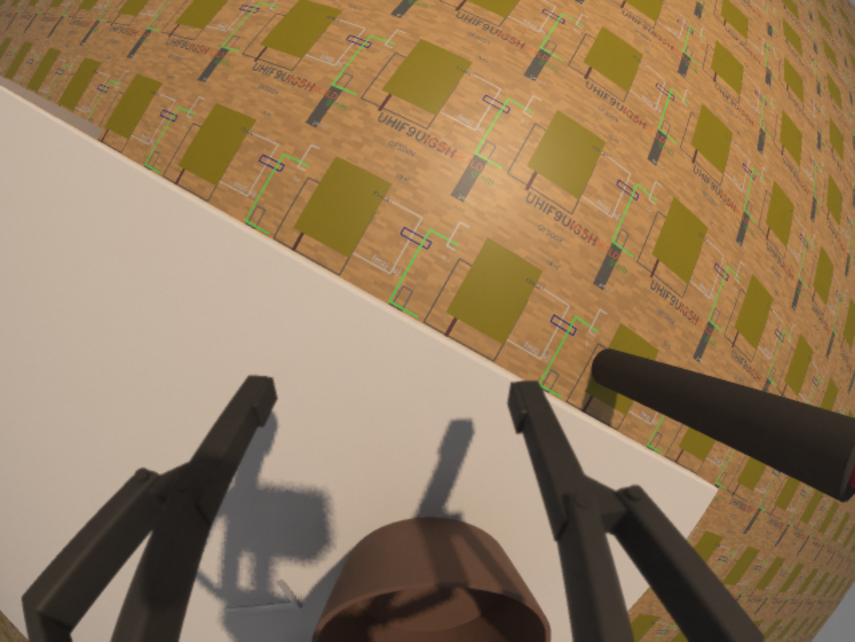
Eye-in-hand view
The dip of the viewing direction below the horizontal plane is 85 deg.
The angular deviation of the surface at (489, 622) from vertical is 8 deg.
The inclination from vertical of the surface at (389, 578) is 6 deg.
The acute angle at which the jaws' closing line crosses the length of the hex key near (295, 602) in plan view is 22 deg.
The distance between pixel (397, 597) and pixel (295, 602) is 6.3 cm.
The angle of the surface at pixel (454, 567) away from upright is 6 deg.
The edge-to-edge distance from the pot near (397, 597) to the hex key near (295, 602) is 3.2 cm.
